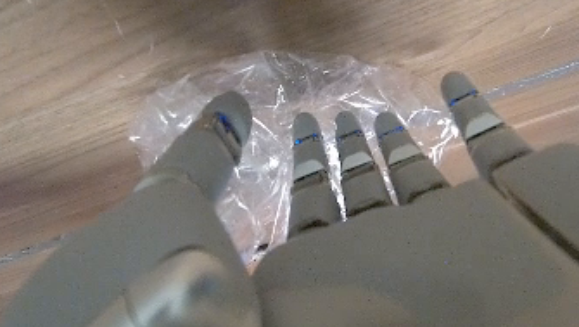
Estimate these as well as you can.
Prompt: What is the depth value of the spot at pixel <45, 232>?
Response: Approximately 12.8 in.

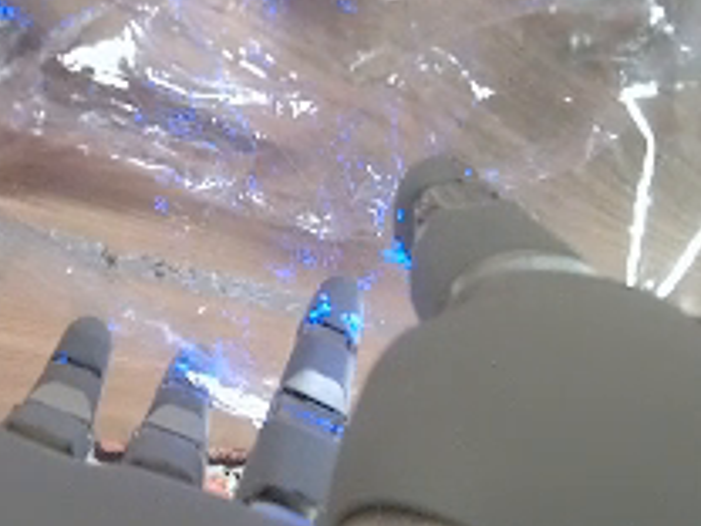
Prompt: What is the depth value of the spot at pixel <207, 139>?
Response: Approximately 7.6 in.

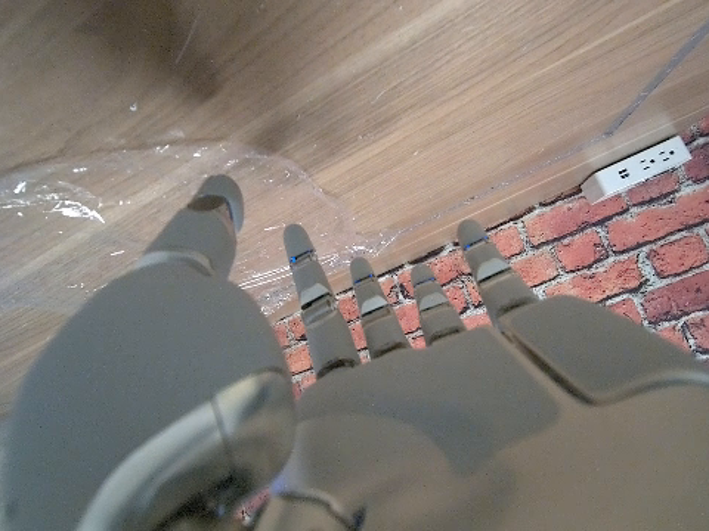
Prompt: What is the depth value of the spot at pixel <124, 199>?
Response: Approximately 7.6 in.

